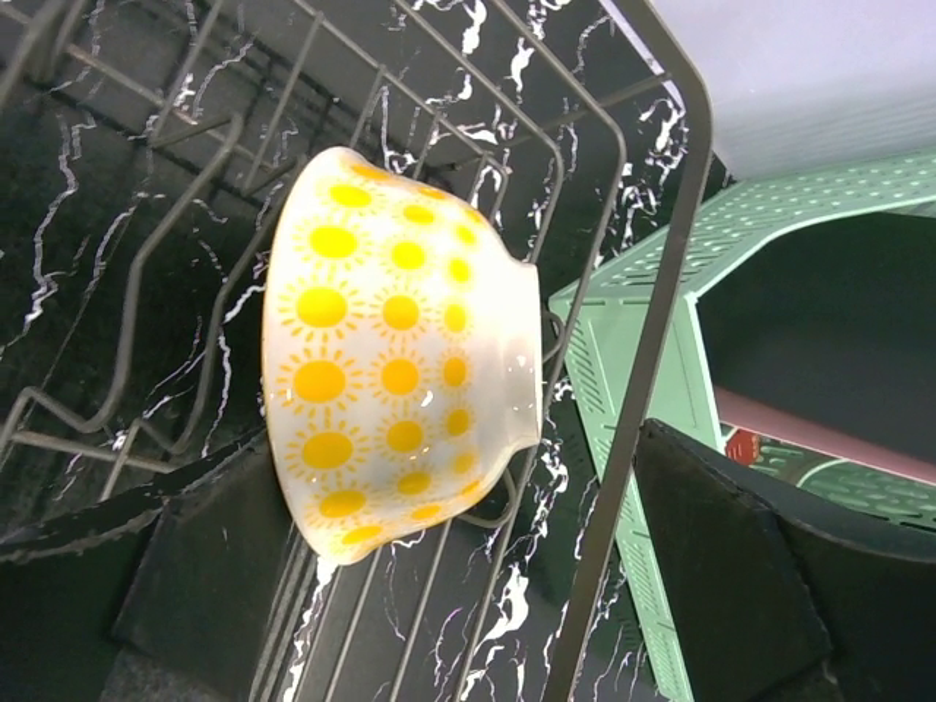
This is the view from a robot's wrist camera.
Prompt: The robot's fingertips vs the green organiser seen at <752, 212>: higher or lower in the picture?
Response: lower

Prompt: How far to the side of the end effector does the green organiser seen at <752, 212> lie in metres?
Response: right: 0.184m

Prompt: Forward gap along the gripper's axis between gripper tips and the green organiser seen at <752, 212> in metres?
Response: approximately 0.229m

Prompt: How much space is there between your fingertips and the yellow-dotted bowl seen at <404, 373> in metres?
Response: approximately 0.034m

